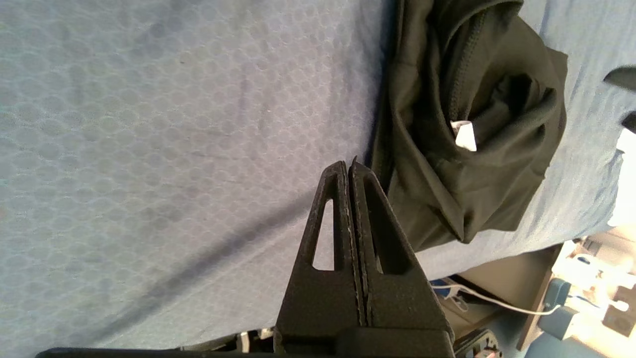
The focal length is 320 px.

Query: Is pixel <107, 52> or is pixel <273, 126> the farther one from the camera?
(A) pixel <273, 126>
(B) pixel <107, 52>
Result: A
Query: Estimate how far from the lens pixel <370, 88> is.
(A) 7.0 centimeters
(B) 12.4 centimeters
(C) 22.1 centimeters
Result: C
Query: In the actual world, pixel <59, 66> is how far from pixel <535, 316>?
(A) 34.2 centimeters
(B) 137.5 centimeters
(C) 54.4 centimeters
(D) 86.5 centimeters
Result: B
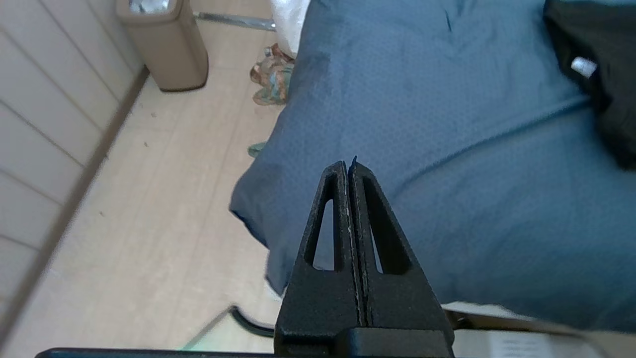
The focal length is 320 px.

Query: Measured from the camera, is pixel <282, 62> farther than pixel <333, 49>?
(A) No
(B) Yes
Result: B
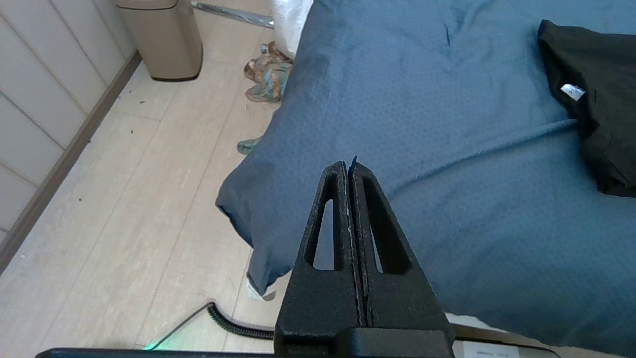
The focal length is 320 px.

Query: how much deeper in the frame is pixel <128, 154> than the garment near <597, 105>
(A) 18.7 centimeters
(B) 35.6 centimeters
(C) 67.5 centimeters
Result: C
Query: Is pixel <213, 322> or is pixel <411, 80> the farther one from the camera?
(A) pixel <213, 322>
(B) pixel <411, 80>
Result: A
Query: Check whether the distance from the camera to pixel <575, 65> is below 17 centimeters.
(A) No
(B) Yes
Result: A
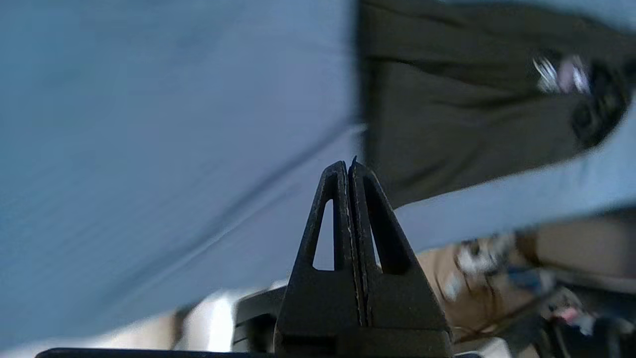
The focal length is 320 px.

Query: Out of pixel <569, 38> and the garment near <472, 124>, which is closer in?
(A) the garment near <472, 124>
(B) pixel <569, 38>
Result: A
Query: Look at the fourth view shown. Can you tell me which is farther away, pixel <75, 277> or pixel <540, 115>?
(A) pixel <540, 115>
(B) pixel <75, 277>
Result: A
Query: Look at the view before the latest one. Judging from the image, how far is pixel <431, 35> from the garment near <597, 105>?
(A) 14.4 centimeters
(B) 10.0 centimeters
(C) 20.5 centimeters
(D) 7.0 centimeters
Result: C
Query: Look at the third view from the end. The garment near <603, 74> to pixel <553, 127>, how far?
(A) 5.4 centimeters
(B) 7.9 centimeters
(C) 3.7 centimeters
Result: B
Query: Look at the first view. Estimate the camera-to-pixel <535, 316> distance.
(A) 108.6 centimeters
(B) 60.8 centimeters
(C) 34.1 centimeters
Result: A
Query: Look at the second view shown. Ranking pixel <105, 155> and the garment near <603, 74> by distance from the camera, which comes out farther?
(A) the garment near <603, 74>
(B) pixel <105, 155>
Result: B
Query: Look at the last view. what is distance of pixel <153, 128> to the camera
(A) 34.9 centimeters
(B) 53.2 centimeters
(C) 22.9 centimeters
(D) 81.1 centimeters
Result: C
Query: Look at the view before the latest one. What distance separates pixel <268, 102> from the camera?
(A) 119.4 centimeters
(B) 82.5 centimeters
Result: A
